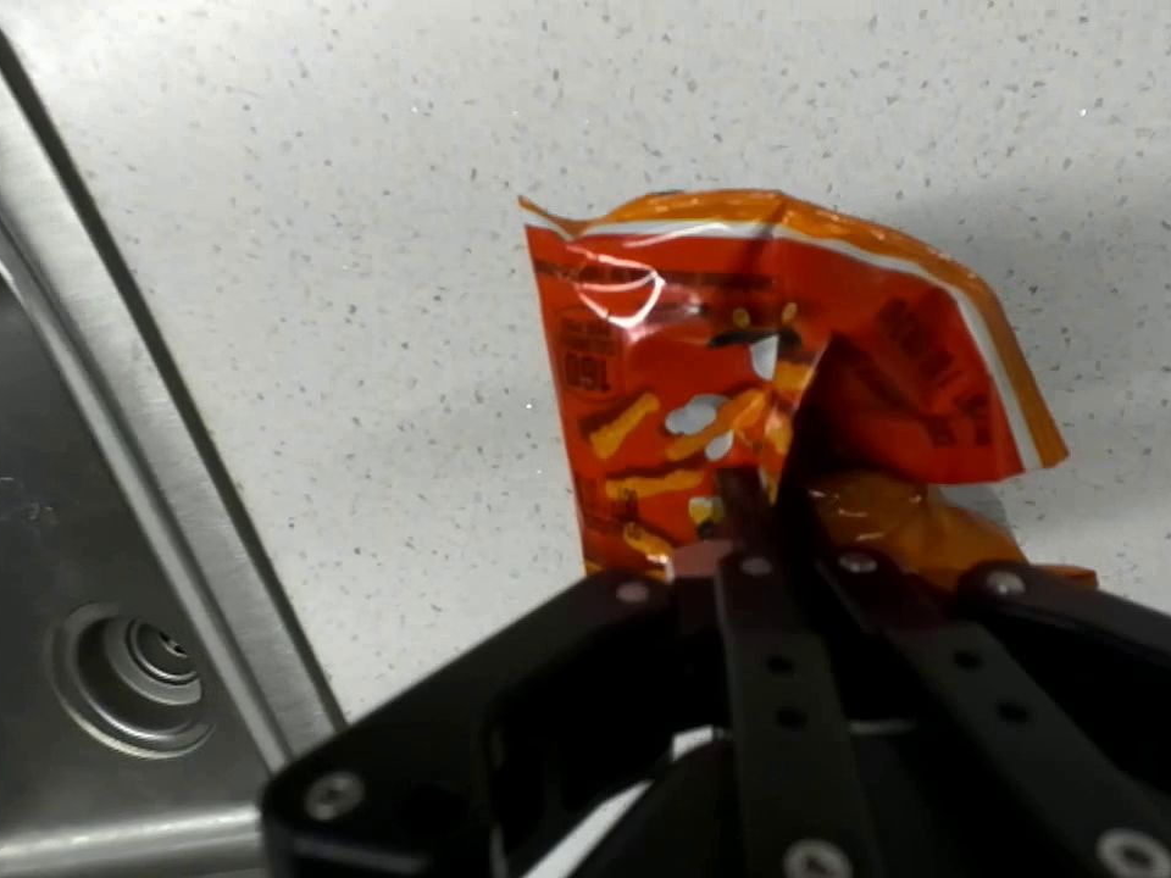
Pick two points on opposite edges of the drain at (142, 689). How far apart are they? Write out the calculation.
Real size ~ 11.2 cm
Edges: (50, 644), (210, 723)
Size in the image = sqrt((210 - 50)**2 + (723 - 644)**2) = 178 px
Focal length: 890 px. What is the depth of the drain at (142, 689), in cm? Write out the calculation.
Distance = focal length * real size / size in the image = 890 * 11.2 / 178 = 56.0 cm
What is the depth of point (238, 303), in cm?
31.3
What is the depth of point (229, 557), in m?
0.351
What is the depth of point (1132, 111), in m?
0.253
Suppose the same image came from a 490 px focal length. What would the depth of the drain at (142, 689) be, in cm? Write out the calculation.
Distance = focal length * real size / size in the image = 490 * 11.2 / 178 = 30.8 cm
